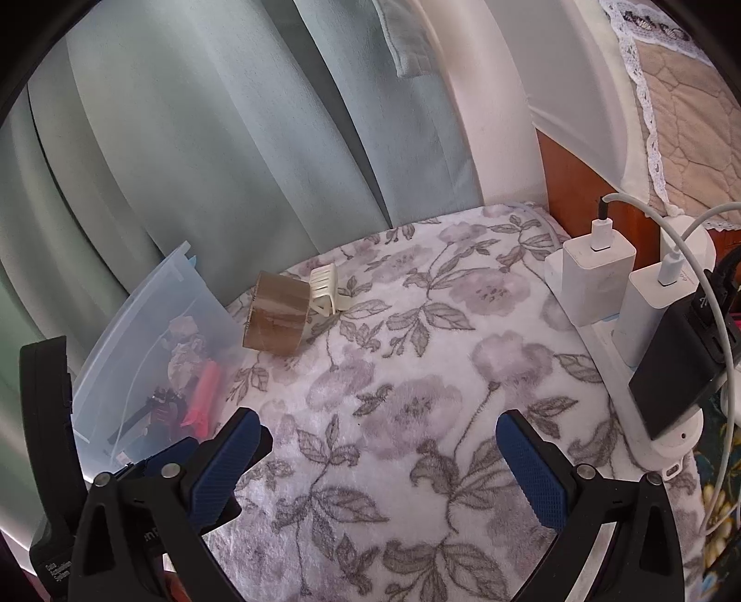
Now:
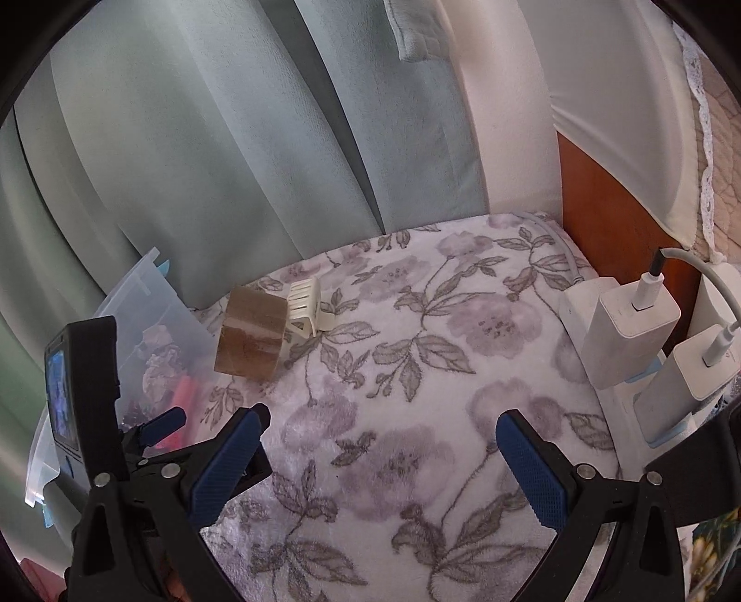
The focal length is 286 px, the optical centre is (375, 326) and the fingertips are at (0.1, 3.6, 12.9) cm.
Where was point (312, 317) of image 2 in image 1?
[332, 297]
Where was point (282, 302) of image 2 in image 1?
[305, 285]
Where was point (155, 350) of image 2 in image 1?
[181, 340]
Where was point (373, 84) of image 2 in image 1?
[376, 99]
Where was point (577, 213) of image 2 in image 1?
[560, 200]
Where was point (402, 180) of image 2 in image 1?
[405, 181]
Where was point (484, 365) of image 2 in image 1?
[482, 322]
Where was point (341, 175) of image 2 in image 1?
[352, 178]
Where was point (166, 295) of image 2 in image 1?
[195, 285]
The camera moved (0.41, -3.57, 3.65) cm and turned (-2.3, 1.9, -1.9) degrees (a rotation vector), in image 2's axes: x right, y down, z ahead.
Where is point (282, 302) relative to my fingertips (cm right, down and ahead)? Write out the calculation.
Match in image 1: (305, 285)
Lens distortion: small
Corrected for the turn = (305, 285) rotated by (2.3, -1.9, 1.9) degrees = (296, 270)
Disparity in y = 270 − 302 = -32 px
Pixels from centre = 270 − 326 = -56 px
Depth = (focal length × move down − pixels from centre × move ahead) ÷ disparity = (286 × (-3.57) − (-56) × 3.65) ÷ (-32) = (-1021.02 − (-204.4)) ÷ (-32) = -816.62 ÷ (-32) = 25.5 cm
Right of the camera ≈ -8.6 cm
Down from the camera ≈ -2.2 cm
From the fingertips = (right, down, depth) − fingertips = (-8.6, -2.2, 25.5) − (0.1, 3.6, 12.9) = (-8.7, -5.8, 12.6) cm
Between the fingers? no
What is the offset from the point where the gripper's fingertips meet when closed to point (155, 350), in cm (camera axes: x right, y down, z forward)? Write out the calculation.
Match in image 1: (181, 340)
Lens distortion: too large to triangulate
Estimated depth ≈ 22.4 cm
Right of the camera ≈ -22.1 cm
Down from the camera ≈ 2.5 cm
From the fingertips = (right, down, depth) − fingertips = (-22.1, 2.5, 22.4) − (0.1, 3.6, 12.9) = (-22.2, -1.1, 9.5) cm
Between the fingers? no
